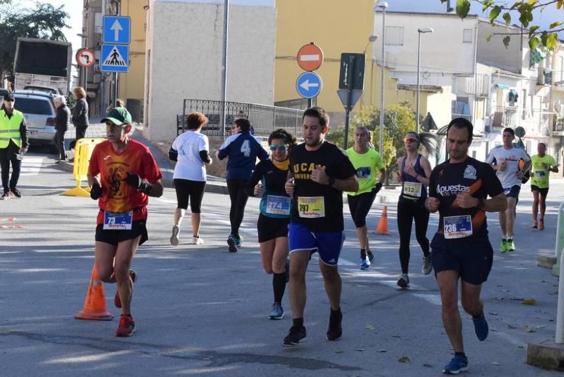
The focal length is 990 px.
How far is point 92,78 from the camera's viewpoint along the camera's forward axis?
243ft

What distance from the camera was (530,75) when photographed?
75.0 metres

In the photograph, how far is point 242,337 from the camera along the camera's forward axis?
8.07m

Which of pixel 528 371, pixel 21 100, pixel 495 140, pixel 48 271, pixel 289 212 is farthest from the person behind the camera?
pixel 495 140

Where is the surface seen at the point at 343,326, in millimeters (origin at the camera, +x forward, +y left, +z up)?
(8759, -543, -1220)

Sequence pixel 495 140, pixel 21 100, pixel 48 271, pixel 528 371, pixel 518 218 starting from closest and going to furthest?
1. pixel 528 371
2. pixel 48 271
3. pixel 518 218
4. pixel 21 100
5. pixel 495 140

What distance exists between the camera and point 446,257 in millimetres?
7172

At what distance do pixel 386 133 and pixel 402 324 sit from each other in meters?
35.4

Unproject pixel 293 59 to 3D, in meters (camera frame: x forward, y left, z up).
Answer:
(48.27, -0.57, 6.28)

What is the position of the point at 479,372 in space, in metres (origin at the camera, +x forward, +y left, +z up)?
(7.15, -1.43, -1.33)

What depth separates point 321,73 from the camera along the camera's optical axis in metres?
48.5

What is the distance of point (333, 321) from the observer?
8.08 m

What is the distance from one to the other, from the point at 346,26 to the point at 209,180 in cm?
2380

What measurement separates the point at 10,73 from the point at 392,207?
165 feet

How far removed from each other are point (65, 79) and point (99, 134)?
10.8 m

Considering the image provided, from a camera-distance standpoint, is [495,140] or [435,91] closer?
[435,91]

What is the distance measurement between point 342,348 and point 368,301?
8.10 feet

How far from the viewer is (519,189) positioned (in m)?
16.6

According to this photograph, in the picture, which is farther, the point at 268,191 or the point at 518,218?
the point at 518,218

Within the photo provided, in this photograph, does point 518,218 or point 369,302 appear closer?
point 369,302

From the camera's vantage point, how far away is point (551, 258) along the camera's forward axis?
1445 centimetres

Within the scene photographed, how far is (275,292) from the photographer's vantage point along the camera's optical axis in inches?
360

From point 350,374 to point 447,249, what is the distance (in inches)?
45.4
